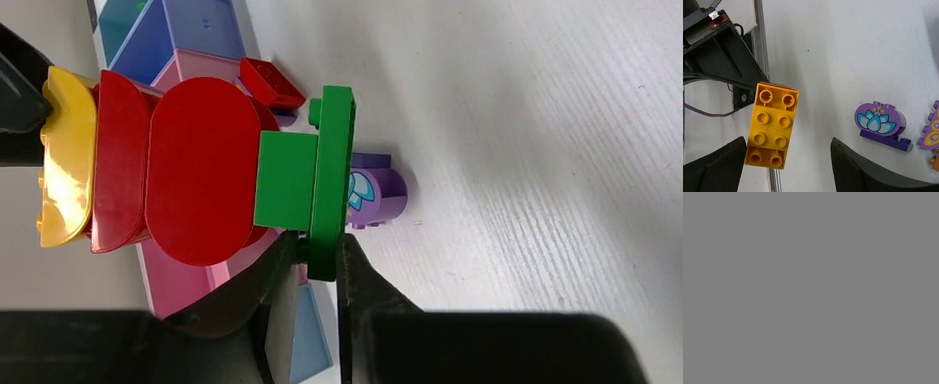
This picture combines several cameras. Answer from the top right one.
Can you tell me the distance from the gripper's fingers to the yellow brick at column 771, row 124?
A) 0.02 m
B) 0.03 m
A)
